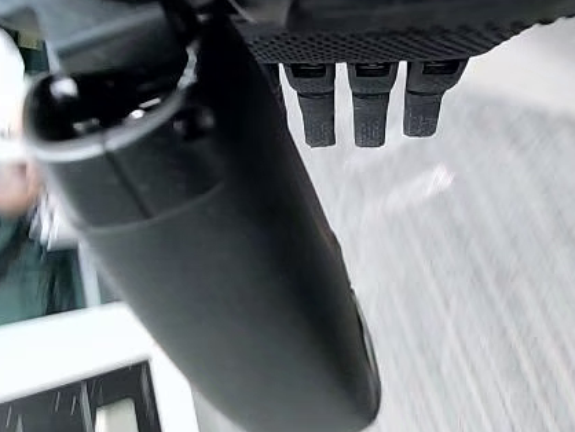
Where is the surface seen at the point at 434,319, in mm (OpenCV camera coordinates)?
(266, 190, 744)

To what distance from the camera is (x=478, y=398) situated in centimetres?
69.0

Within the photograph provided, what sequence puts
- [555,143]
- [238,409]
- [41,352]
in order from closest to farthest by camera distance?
1. [238,409]
2. [555,143]
3. [41,352]

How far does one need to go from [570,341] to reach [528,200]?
0.684ft

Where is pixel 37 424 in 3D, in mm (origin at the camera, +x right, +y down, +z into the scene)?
(-568, 476, 1080)

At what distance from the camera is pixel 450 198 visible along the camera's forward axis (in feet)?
2.264

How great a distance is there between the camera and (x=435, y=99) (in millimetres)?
140

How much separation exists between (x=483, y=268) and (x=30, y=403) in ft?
3.481

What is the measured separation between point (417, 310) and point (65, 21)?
2.610 feet

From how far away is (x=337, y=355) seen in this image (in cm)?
6.5

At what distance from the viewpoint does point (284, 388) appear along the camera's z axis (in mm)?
63

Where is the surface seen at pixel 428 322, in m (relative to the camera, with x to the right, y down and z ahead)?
(0.259, 0.196, 0.753)

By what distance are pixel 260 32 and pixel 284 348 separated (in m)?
0.048

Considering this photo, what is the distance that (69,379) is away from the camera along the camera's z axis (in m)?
1.412

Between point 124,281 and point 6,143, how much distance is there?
181.2cm

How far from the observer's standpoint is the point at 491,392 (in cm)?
67.0

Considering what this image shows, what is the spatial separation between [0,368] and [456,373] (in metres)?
1.272

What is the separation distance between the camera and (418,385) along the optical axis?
0.785m

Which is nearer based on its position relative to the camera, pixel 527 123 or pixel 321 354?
pixel 321 354

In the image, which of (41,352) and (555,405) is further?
(41,352)

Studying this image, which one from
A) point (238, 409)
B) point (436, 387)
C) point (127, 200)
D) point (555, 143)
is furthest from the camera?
point (436, 387)

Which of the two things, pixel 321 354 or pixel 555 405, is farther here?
pixel 555 405

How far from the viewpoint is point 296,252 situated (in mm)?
55
